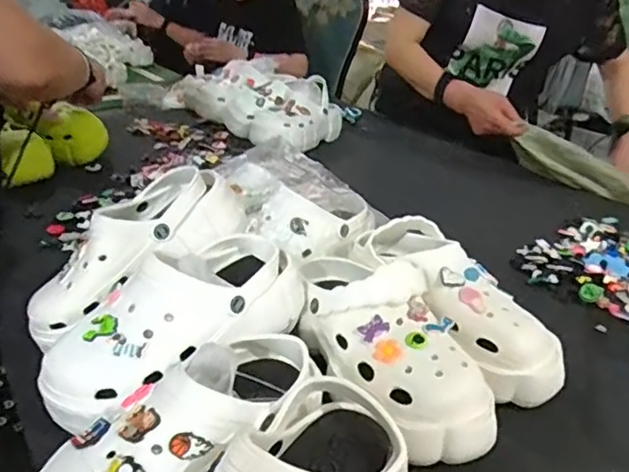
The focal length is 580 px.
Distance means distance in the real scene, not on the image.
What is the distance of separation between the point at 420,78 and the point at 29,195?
734mm

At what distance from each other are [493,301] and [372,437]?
0.212 meters

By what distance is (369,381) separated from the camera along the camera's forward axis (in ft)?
1.661

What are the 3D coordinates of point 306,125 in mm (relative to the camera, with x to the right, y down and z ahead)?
(-16, -227, 1199)

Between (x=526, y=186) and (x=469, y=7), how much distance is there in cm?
38.9

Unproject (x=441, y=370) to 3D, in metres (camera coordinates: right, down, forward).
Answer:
(0.107, 0.114, 0.491)

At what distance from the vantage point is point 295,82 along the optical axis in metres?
1.268

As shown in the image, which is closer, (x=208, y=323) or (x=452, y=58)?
(x=208, y=323)

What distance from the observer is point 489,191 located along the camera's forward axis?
1201 mm

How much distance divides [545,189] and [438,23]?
414 millimetres

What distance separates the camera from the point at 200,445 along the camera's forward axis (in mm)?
389

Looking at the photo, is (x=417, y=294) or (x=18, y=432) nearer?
(x=417, y=294)

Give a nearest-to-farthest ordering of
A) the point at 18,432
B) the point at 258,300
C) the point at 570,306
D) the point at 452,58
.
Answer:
the point at 258,300
the point at 570,306
the point at 18,432
the point at 452,58

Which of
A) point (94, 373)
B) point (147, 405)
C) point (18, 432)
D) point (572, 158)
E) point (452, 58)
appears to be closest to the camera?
point (147, 405)

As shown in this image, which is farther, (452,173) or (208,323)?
(452,173)

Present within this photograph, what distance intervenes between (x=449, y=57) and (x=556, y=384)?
2.823 feet

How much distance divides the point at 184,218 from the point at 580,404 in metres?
0.430

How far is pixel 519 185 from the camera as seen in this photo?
4.073 feet

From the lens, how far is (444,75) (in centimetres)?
112.2

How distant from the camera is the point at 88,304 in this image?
0.554 meters

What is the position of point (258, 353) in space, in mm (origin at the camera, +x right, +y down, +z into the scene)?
(-50, 105, 519)

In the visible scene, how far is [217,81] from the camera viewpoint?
1377 millimetres

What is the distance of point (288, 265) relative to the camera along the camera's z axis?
1.885 feet
